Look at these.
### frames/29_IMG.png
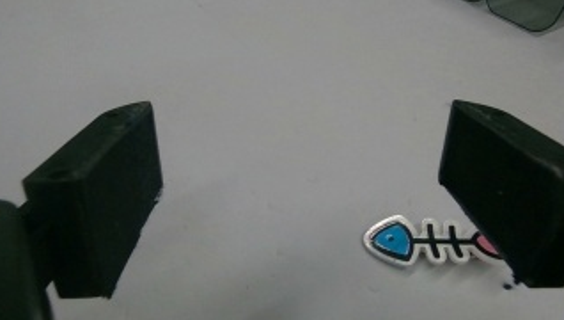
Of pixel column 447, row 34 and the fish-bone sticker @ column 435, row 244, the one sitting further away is pixel column 447, row 34.
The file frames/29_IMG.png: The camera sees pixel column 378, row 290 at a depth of 14.2 centimeters.
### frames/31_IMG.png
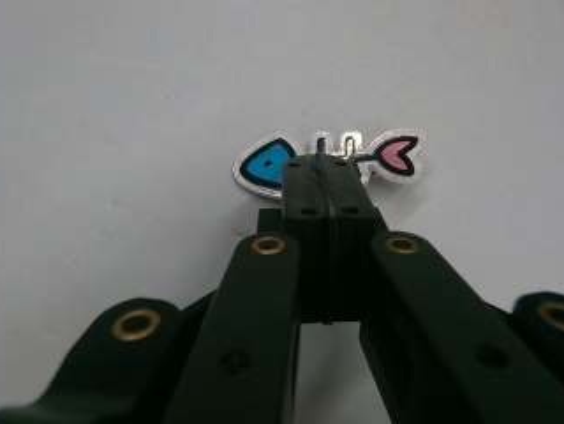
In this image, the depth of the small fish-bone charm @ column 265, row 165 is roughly 11.7 centimeters.
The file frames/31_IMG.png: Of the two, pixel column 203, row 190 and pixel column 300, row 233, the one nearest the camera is pixel column 300, row 233.
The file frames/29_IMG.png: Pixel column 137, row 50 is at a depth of 23.5 centimeters.
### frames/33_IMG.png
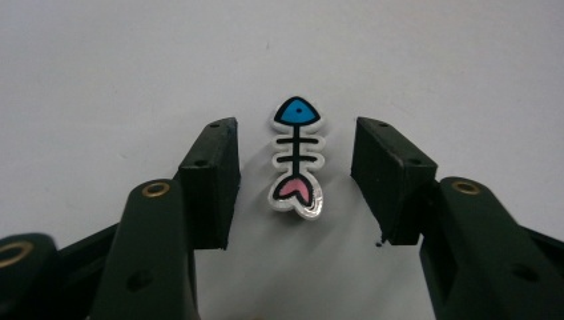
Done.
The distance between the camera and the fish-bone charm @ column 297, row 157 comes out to 10.8 centimeters.
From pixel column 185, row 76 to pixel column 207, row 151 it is 6.7 centimeters.
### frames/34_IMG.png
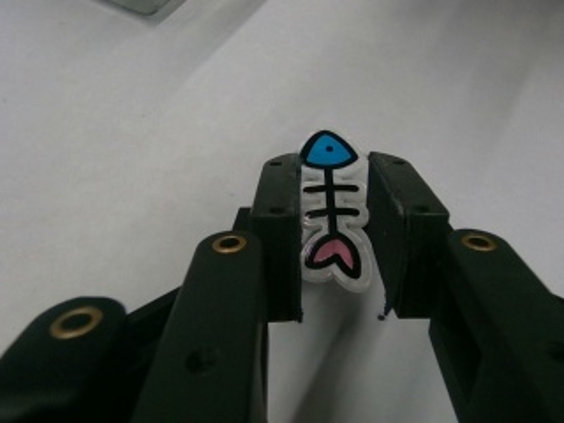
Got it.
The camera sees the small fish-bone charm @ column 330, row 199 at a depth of 10.2 centimeters.
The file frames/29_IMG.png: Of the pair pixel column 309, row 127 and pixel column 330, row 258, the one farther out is pixel column 309, row 127.
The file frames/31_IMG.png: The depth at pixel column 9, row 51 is 13.3 centimeters.
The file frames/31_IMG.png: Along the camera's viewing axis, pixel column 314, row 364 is 9.4 centimeters out.
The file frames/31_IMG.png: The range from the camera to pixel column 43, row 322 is 9.5 centimeters.
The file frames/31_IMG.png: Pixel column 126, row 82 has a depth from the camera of 13.0 centimeters.
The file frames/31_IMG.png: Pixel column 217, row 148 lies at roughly 12.0 centimeters from the camera.
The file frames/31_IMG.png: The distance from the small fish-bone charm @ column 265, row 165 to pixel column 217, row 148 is 1.6 centimeters.
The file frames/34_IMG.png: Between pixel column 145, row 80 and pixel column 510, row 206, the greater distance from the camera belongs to pixel column 145, row 80.
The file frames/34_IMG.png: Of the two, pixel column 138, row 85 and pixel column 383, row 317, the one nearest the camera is pixel column 383, row 317.
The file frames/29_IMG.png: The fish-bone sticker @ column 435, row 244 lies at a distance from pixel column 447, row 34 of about 19.8 centimeters.
